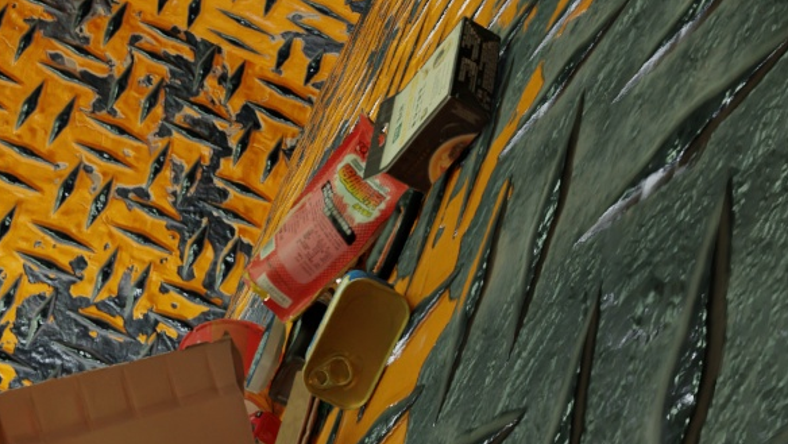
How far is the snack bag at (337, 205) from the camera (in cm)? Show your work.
Edges: (373, 125), (253, 285)
Real size across the view ≈ 20.2 cm
Size in the image = √((373 − 253)² + (285 − 125)²) = 200 px
Focal length ≈ 1240 px
Distance = focal length × real size ÷ size in the image = 1240 × 20.2 ÷ 200 = 125.2 cm
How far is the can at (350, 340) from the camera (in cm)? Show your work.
Edges: (381, 280), (327, 402)
Real size across the view ≈ 10.8 cm
Size in the image = √((381 − 327)² + (402 − 280)²) = 133 px
Distance = focal length × real size ÷ size in the image = 1240 × 10.8 ÷ 133 = 100.7 cm
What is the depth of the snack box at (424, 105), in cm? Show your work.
Edges: (500, 39), (369, 175)
Real size across the view ≈ 16.2 cm
Size in the image = √((500 − 369)² + (175 − 39)²) = 189 px
Distance = focal length × real size ÷ size in the image = 1240 × 16.2 ÷ 189 = 106.3 cm
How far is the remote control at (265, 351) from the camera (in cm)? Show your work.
Edges: (281, 320), (253, 394)
Real size across the view ≈ 8.2 cm
Size in the image = √((281 − 253)² + (394 − 320)²) = 79 px
Distance = focal length × real size ÷ size in the image = 1240 × 8.2 ÷ 79 = 128.7 cm
